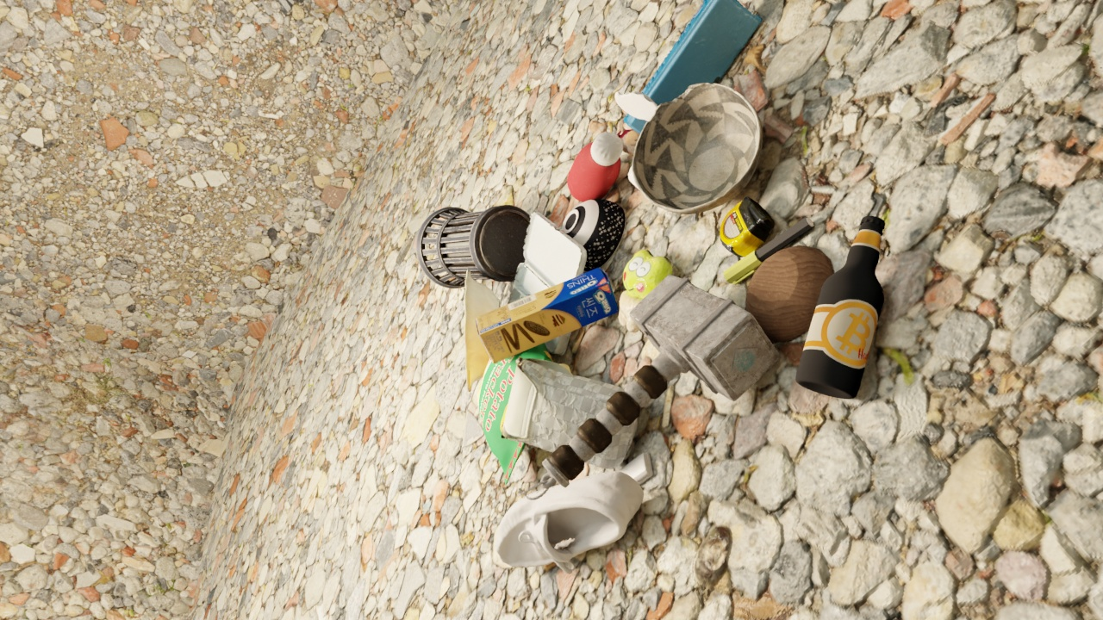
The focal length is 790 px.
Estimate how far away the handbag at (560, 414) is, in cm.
104.0
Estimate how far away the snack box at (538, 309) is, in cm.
116.8
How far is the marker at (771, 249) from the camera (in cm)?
93.6
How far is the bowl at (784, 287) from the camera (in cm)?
88.4
